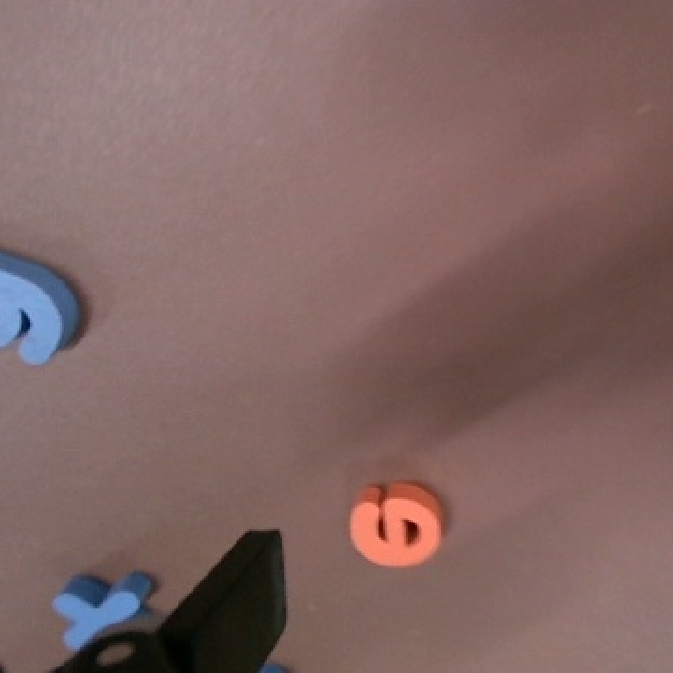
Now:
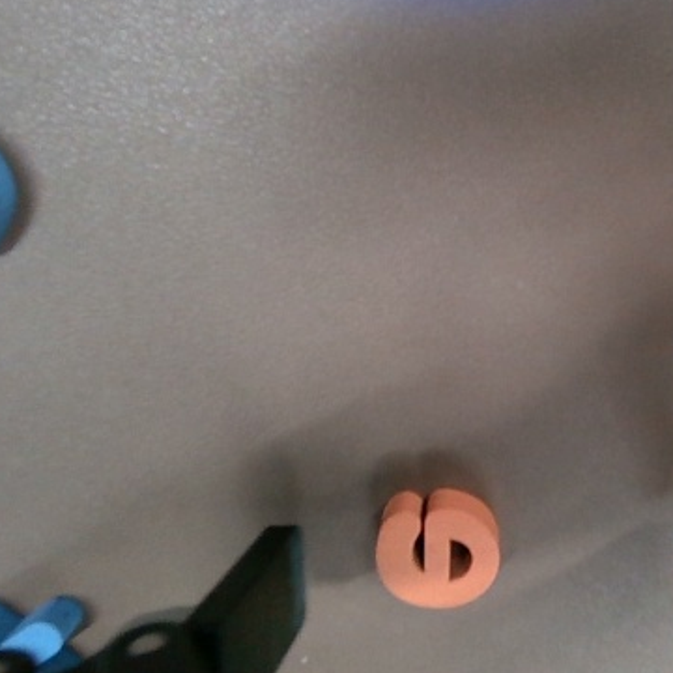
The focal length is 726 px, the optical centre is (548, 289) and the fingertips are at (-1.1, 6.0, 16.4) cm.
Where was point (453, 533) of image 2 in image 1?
[404, 515]
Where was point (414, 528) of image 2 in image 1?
[375, 512]
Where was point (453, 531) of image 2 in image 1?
[404, 513]
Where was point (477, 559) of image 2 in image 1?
[424, 531]
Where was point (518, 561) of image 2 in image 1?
[463, 523]
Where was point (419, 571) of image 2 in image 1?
[383, 541]
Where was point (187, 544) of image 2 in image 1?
[219, 533]
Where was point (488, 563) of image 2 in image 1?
[432, 534]
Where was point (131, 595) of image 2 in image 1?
[183, 570]
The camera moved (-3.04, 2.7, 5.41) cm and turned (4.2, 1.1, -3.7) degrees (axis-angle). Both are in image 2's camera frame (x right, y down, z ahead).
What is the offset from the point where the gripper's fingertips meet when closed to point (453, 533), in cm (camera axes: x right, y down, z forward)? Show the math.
Same point in image 1: (404, 515)
Lens distortion: small
Corrected for the turn = (404, 515) rotated by (-4.2, -1.1, 3.7) degrees = (369, 565)
Shift in x = 369 − 453 = -84 px
Pixels from centre = 369 − 548 = -179 px
Depth = (focal length × move right − pixels from centre × move ahead) / shift = (726 × (-3.04) − (-179) × 5.41) / (-84) = (-2207.04 − (-968.39)) / (-84) = -1238.65 / (-84) = 14.7 cm
Right of the camera = (x − centre x) × depth / focal length = (453 − 548) × 14.7 / 726 = -1.9 cm
Down from the camera = (y − centre y) × depth / focal length = (533 − 289) × 14.7 / 726 = 4.9 cm
Offset = (right, down, depth) − fingertips = (-1.9, 4.9, 14.7) − (-1.1, 6.0, 16.4) = (-0.8, -1.1, -1.7) cm
Would closing now pinch that exact spot? maybe
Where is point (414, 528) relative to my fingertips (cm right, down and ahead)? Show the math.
Same point in image 1: (375, 512)
Lens distortion: small
Corrected for the turn = (375, 512) rotated by (-4.2, -1.1, 3.7) degrees = (339, 560)
Shift in x = 339 − 414 = -75 px
Pixels from centre = 339 − 548 = -209 px
Depth = (focal length × move right − pixels from centre × move ahead) / shift = (726 × (-3.04) − (-209) × 5.41) / (-75) = (-2207.04 − (-1130.69)) / (-75) = -1076.35 / (-75) = 14.4 cm
Right of the camera = (x − centre x) × depth / focal length = (414 − 548) × 14.4 / 726 = -2.7 cm
Down from the camera = (y − centre y) × depth / focal length = (528 − 289) × 14.4 / 726 = 4.7 cm
Offset = (right, down, depth) − fingertips = (-2.7, 4.7, 14.4) − (-1.1, 6.0, 16.4) = (-1.6, -1.3, -2.0) cm
Would closing now pinch that exact spot? maybe
